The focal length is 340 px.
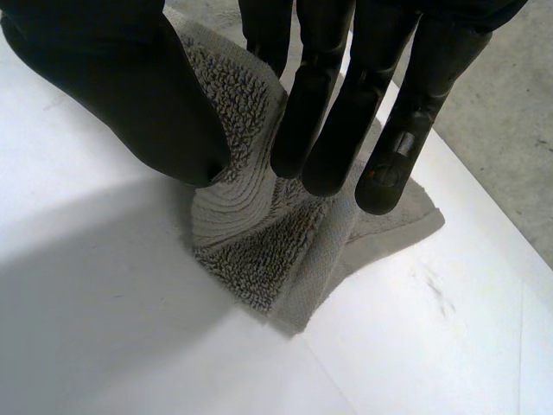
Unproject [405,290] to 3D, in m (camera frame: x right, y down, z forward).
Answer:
(0.106, 0.068, 0.272)

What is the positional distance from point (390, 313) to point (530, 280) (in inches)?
14.19

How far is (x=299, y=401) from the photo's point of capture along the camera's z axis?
0.167m

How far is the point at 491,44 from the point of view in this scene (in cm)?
53.0

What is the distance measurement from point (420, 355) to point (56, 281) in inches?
9.06

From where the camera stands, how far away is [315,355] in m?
0.188

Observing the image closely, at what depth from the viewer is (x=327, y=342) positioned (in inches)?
7.79

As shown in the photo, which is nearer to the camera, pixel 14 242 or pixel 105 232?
pixel 14 242

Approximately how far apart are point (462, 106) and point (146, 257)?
59.9 centimetres

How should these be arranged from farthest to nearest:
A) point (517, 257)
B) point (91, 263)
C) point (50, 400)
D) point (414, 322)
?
point (517, 257)
point (414, 322)
point (91, 263)
point (50, 400)

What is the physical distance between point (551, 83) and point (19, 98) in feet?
2.135

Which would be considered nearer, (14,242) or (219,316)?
(14,242)

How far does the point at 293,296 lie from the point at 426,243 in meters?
0.208

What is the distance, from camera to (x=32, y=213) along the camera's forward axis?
142mm

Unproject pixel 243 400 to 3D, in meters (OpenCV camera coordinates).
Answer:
(-0.014, 0.088, 0.151)

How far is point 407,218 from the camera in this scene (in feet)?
1.110

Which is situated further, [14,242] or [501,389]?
[501,389]

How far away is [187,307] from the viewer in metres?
0.160

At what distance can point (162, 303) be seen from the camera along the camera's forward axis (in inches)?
6.05

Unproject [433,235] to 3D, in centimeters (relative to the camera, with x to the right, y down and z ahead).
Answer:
(16.8, 3.3, 35.8)

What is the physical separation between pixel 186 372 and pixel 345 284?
12.5 centimetres

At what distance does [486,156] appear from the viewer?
58.2cm

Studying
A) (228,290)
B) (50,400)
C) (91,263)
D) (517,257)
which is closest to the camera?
(50,400)
